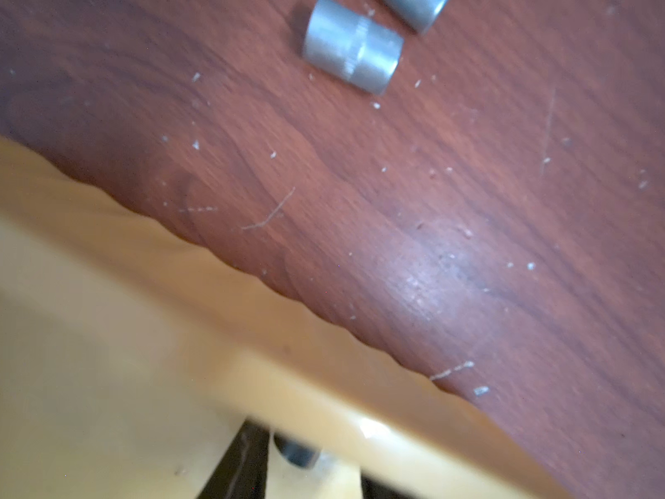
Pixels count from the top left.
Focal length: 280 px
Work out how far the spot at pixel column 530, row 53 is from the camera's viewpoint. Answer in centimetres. About 9.0cm from the camera.
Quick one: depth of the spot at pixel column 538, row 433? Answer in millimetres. It's about 115mm away.
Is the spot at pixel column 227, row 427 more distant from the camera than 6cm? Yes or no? Yes
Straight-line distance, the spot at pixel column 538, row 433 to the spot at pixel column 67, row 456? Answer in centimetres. ~17.6cm
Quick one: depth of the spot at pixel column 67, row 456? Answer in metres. 0.091m.
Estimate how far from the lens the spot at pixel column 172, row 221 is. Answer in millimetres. Roughly 86mm.
